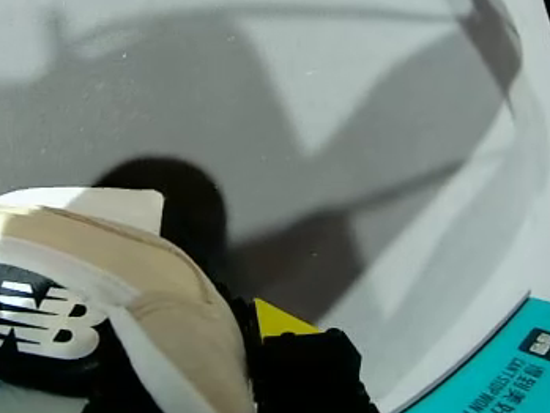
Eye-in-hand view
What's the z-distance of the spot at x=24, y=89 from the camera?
4.6 inches

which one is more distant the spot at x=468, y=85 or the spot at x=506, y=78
The spot at x=506, y=78

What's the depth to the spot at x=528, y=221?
13.4 inches

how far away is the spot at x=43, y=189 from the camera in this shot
4.9 inches

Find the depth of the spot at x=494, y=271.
11.9 inches

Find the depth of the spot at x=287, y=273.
7.3 inches

